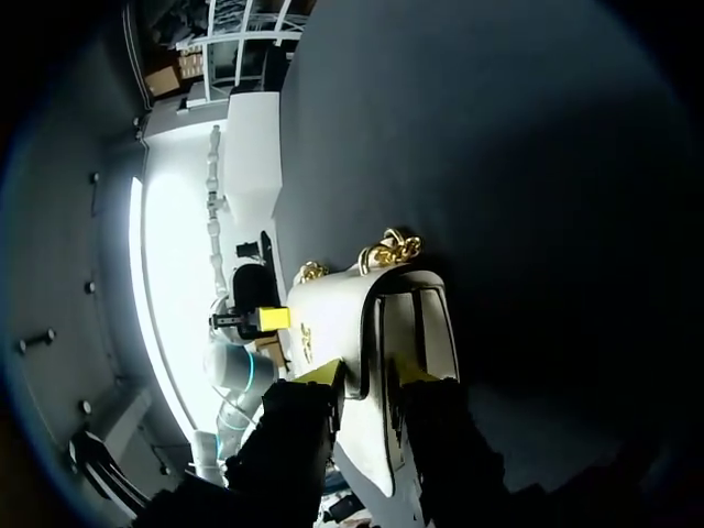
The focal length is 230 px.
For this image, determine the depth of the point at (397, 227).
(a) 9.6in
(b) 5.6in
(b)
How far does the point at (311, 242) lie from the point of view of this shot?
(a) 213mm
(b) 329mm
(b)
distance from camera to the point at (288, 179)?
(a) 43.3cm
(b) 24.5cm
(a)
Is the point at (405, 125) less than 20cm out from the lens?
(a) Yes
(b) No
(a)
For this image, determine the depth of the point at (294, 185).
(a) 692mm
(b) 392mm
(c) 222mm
(b)
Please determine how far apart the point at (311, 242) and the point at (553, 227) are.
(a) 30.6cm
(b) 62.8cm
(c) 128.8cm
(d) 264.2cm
(a)
